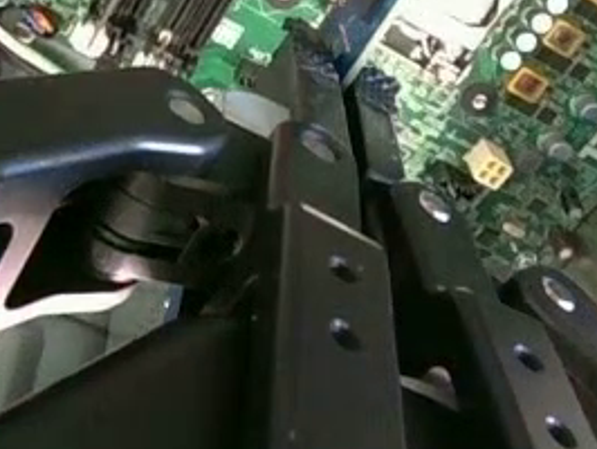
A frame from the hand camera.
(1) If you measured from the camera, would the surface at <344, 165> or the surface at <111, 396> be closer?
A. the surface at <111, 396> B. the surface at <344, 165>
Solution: A.
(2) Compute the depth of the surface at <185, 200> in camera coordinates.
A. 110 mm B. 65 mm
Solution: A.
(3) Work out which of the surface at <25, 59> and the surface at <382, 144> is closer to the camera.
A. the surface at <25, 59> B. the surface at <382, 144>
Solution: B.
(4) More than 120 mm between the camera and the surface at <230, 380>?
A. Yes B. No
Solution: B.
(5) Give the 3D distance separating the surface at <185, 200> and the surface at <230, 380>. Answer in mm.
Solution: 33 mm
